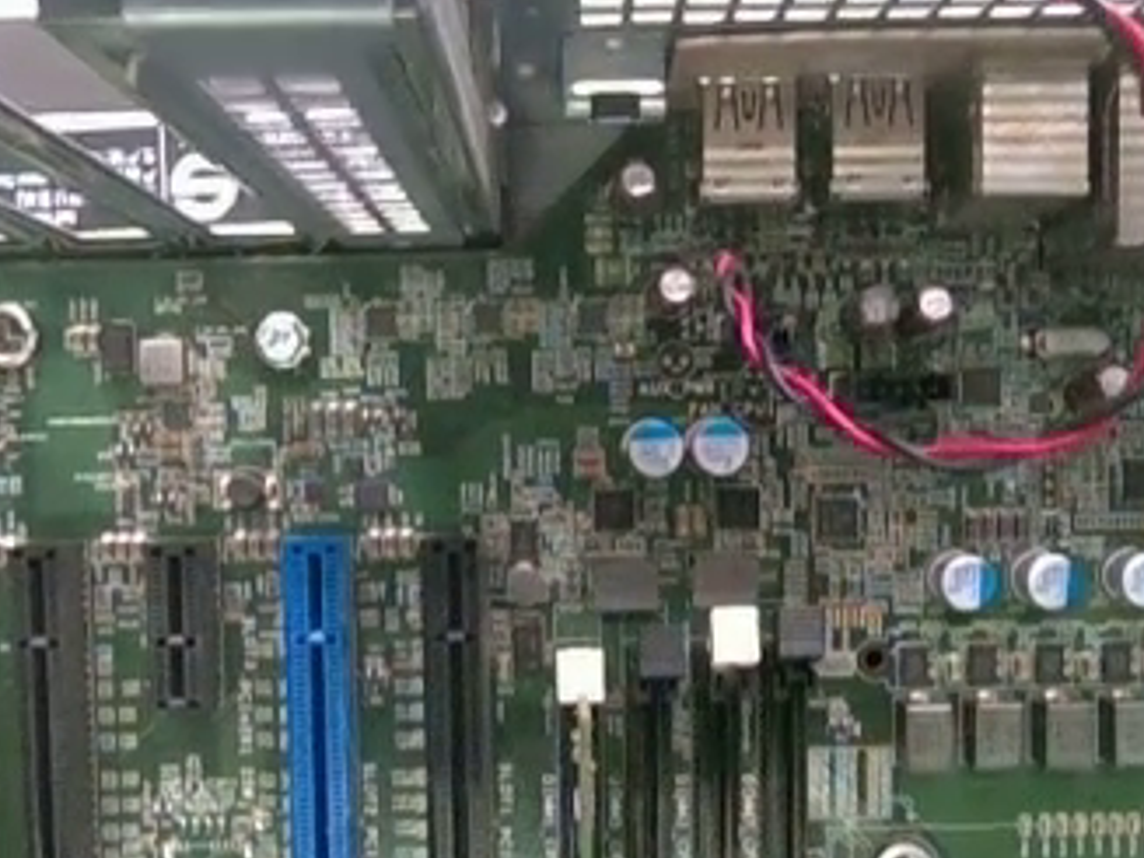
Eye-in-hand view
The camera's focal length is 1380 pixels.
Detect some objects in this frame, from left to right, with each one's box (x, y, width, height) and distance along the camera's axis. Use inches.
1. cylindrical capacitor: [927, 550, 70, 63], 7.9 in
2. cylindrical capacitor: [1011, 546, 67, 67], 7.9 in

